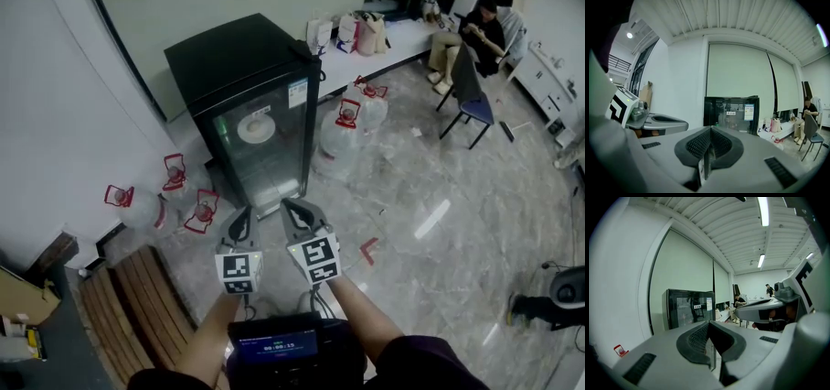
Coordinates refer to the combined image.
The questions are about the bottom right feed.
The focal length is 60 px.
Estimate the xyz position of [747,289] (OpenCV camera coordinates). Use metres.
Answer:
(2.969, -0.302, 3.976)

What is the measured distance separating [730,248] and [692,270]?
2079 millimetres

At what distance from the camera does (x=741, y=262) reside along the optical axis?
3108 millimetres

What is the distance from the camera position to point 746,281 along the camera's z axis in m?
4.027

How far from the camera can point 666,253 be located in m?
0.814

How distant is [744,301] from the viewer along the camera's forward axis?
2.304m

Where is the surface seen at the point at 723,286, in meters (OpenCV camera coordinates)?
(0.735, -0.318, 2.894)

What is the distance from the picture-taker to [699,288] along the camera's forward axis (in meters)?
1.542

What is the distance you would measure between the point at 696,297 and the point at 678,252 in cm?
126.9

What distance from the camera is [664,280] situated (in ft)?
2.639

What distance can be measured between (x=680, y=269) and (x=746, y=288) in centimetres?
456.9

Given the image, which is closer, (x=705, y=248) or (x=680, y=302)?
(x=680, y=302)

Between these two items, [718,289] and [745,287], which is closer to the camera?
[718,289]

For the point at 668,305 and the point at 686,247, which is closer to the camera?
the point at 668,305

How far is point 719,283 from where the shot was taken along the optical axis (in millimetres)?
2547

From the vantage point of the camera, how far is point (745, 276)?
4097mm

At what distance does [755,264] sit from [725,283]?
103.91 inches
